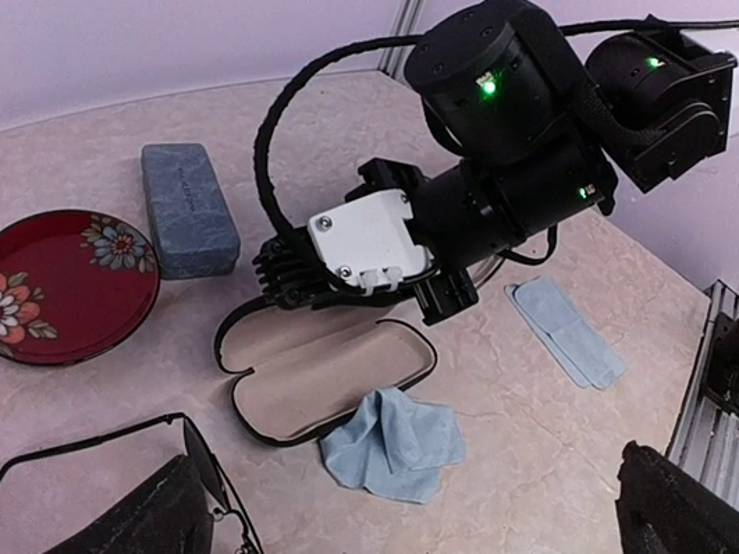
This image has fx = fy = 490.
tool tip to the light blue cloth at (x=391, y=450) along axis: 14.8 centimeters
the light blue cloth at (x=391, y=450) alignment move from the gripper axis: left 1.0 centimeters, then down 16.7 centimeters
